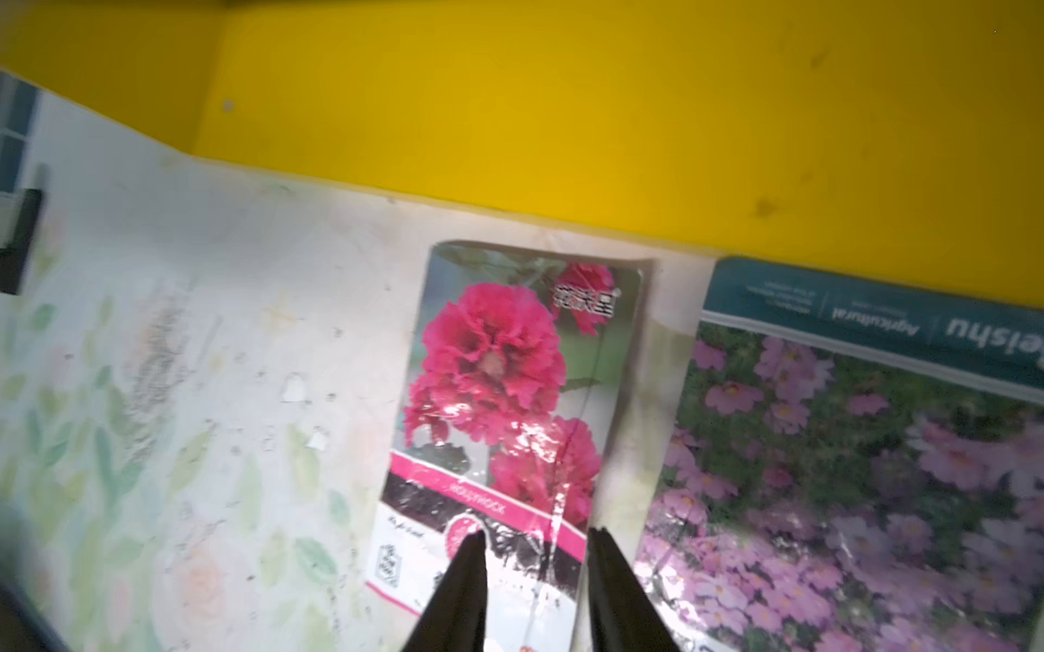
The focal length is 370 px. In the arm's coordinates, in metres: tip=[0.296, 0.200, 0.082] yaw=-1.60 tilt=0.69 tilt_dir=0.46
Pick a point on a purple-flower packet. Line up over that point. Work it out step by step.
Purple-flower packet: at (847, 451)
Where the gripper would land: (586, 486)
Offset right in the image ≈ 0.089 m
Offset up in the image ≈ 0.020 m
Image right, in the arm's axes = (cos(yaw), sin(yaw)) = (cos(-1.60), sin(-1.60)) = (-0.029, -1.000)
Image up, in the arm's axes = (-sin(yaw), cos(yaw)) = (1.000, -0.029)
Move = offset right × image right + offset up × image up = 0.089 × (-0.029, -1.000) + 0.020 × (1.000, -0.029) = (0.017, -0.090) m
New position = tip + move = (0.296, 0.200) + (0.017, -0.090) = (0.313, 0.110) m
Length of the move = √(0.017² + (-0.090)²) = 0.092 m
Lined up already (within 0.02 m)? 0.092 ≥ 0.02, so no
